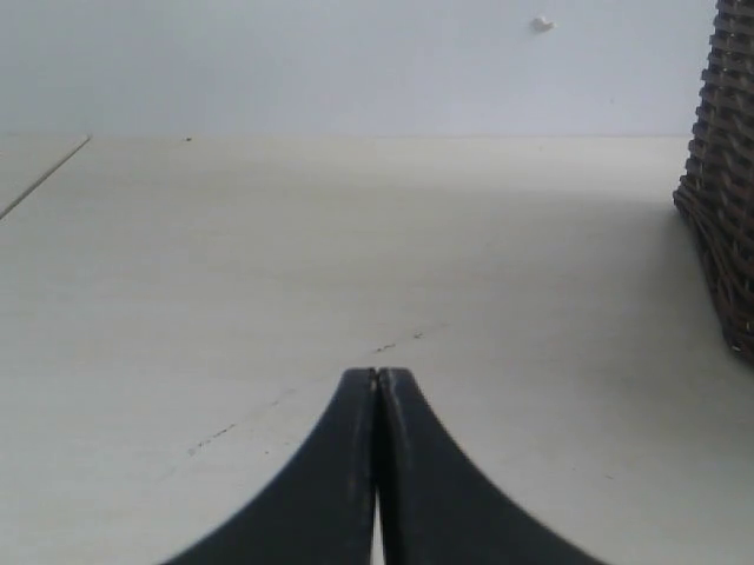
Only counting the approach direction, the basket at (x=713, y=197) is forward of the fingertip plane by 13.6in.
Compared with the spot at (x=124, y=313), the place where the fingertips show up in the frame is lower.
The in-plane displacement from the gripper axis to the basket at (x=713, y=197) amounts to 10.4in right and 1.8in down.
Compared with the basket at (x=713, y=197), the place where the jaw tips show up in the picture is lower.
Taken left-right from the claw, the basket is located 10.4in right.
